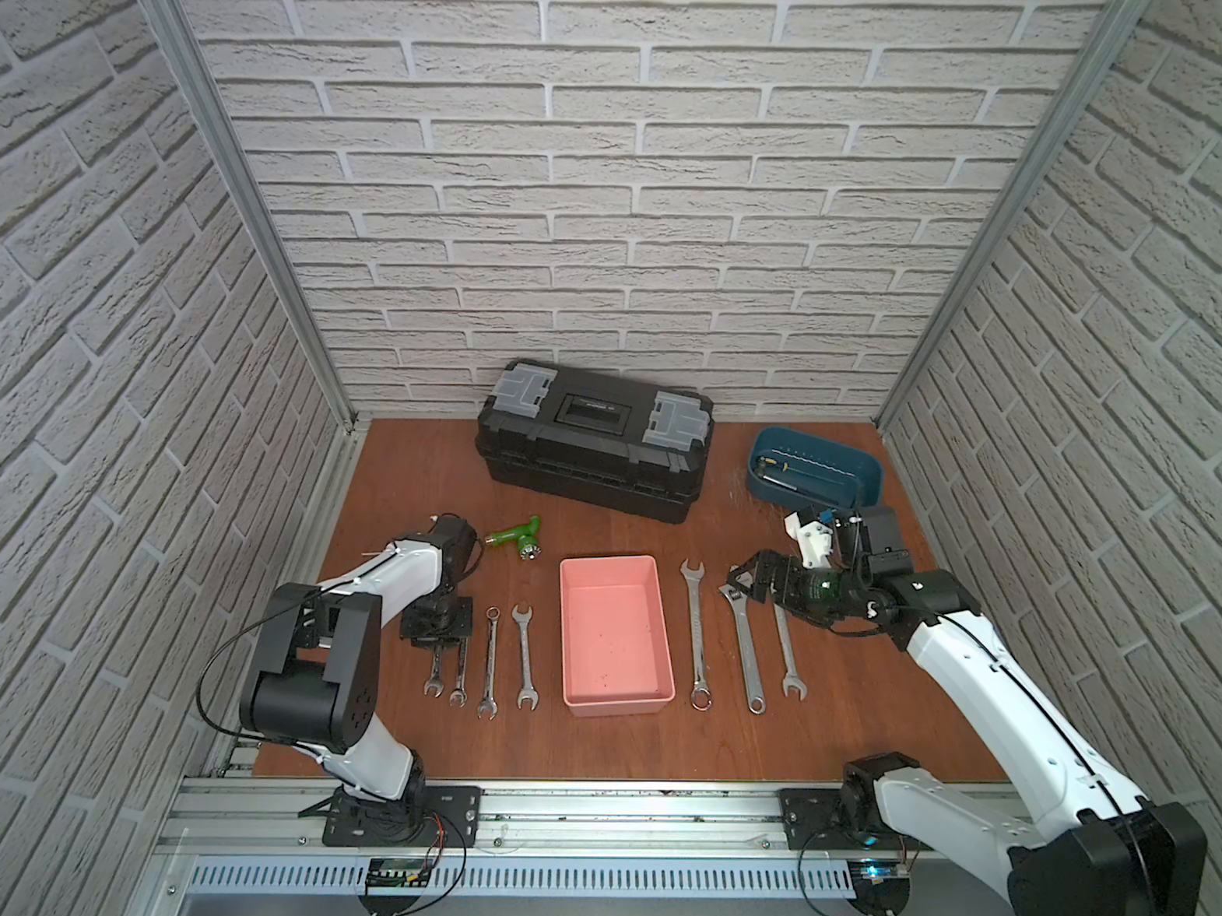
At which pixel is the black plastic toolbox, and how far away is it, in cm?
(547, 430), 97.2 cm
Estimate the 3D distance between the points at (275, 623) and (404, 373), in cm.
78.3
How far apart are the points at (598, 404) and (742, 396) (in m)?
0.384
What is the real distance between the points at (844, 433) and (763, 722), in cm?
66.1
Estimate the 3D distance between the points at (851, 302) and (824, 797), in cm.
82.8
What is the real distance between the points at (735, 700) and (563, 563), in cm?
33.6
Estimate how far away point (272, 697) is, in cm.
46.4
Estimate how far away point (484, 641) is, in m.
0.912
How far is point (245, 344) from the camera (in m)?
0.906
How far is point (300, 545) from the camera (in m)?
1.079
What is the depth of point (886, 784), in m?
0.634
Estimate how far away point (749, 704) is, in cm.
85.0
